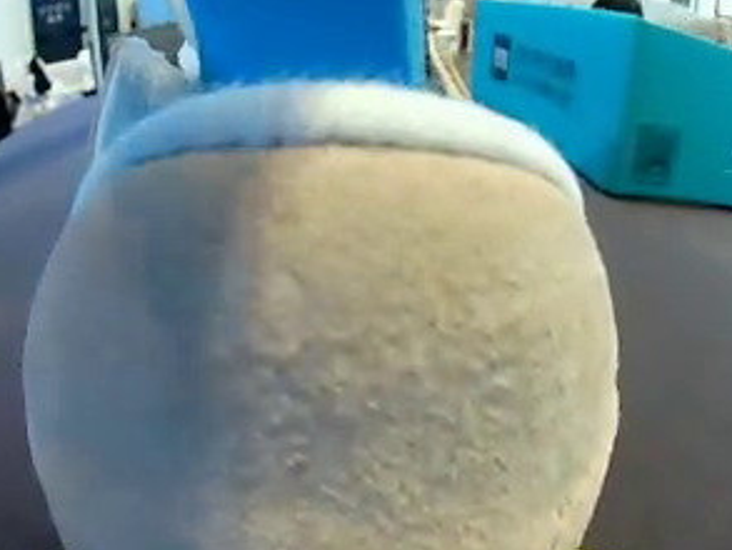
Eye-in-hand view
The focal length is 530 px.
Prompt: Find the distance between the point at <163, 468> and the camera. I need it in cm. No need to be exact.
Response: 5 cm

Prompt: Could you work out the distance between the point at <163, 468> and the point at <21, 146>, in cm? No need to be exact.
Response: 66 cm

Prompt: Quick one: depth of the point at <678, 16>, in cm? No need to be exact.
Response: 524 cm

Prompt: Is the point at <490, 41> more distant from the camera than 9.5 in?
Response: yes

